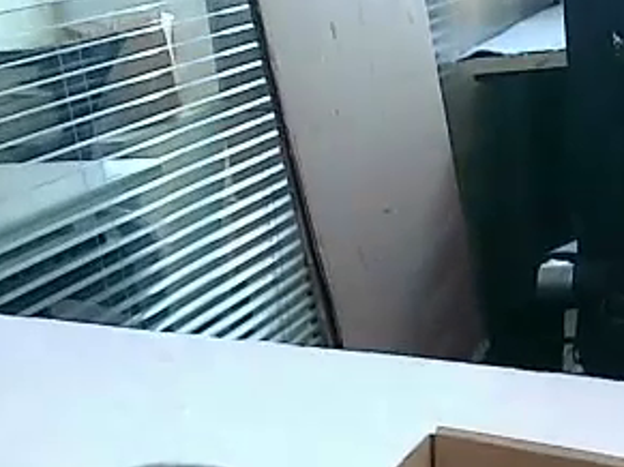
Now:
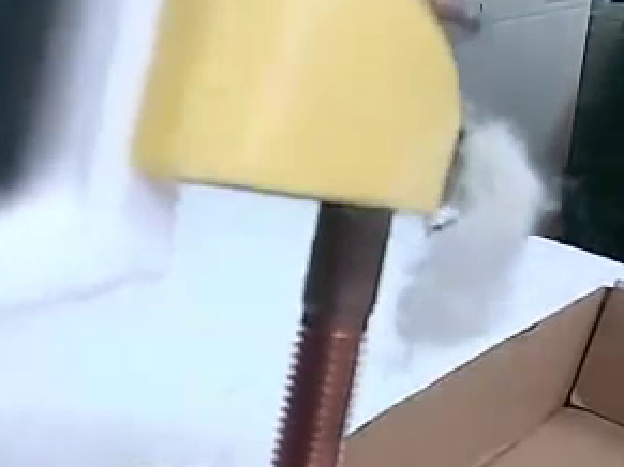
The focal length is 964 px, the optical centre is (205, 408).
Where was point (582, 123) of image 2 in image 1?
[464, 174]
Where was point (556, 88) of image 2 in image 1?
[430, 153]
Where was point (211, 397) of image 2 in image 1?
out of view
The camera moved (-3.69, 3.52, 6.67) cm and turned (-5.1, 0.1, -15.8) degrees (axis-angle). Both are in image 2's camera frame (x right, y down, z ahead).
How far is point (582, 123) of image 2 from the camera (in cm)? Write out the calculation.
Same point in image 1: (464, 174)
Lens distortion: small
Without the rotation = (464, 174) rotated by (5.1, -0.1, 15.8) degrees = (535, 164)
Parallax in x = 535 - 582 = -47 px
Pixels from centre = 535 - 205 = 330 px
Depth = (focal length * move right - pixels from centre * move ahead) / parallax = (964 * (-3.69) - 330 * 6.67) / (-47) = (-3557.16 - 2201.1) / (-47) = -5758.26 / (-47) = 122.5 cm
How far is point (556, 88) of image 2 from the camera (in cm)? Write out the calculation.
Same point in image 1: (430, 153)
Lens distortion: small
Without the rotation = (430, 153) rotated by (5.1, -0.1, 15.8) degrees = (508, 133)
Parallax in x = 508 - 556 = -48 px
Pixels from centre = 508 - 205 = 303 px
Depth = (focal length * move right - pixels from centre * move ahead) / parallax = (964 * (-3.69) - 303 * 6.67) / (-48) = (-3557.16 - 2021.01) / (-48) = -5578.17 / (-48) = 116.2 cm
